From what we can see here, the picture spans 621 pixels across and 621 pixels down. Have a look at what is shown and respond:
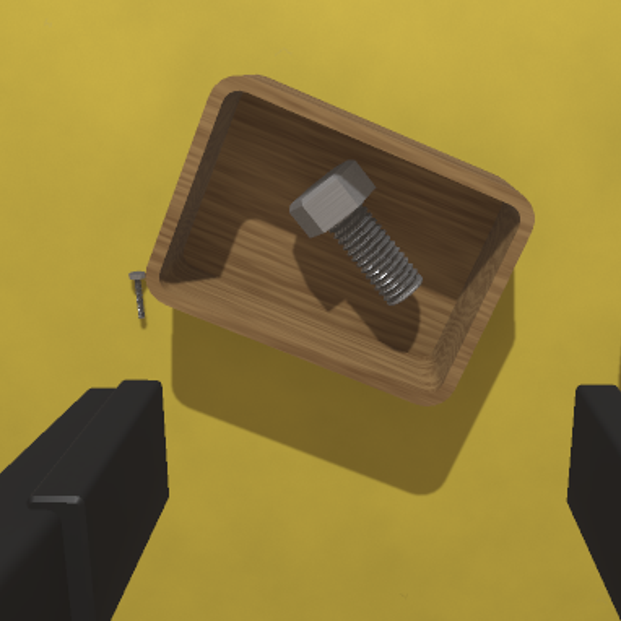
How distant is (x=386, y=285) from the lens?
0.326 m

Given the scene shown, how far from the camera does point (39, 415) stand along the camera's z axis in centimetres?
38.7

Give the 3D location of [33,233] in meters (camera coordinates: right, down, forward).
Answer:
(-0.126, -0.036, 0.358)

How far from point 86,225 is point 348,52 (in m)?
0.142

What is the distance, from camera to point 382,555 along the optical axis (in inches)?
15.65

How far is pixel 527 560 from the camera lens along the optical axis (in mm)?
393

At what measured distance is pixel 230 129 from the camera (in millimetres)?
334

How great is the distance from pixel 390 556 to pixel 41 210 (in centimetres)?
24.0

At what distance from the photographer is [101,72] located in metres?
0.334

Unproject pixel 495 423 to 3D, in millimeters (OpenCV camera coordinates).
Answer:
(90, 55, 371)

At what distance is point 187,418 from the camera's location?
0.382 meters

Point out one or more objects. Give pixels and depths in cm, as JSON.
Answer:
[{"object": "bolt", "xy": [356, 230], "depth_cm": 31.8}, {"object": "tray", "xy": [312, 283], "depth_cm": 35.3}]

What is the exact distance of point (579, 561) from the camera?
391mm
